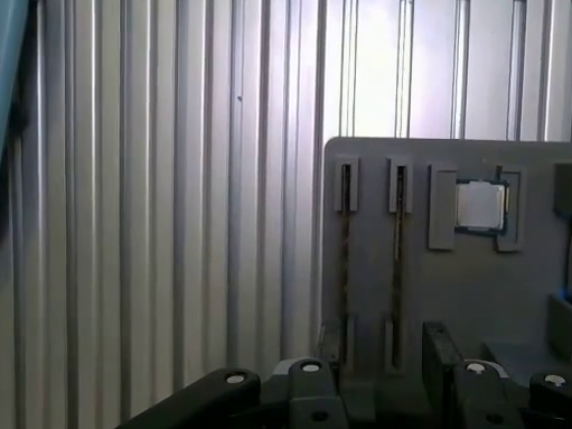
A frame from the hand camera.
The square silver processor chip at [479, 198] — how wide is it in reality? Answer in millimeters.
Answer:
Roughly 31 millimeters.
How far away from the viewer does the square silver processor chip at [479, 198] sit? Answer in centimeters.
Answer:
Roughly 29.7 centimeters.
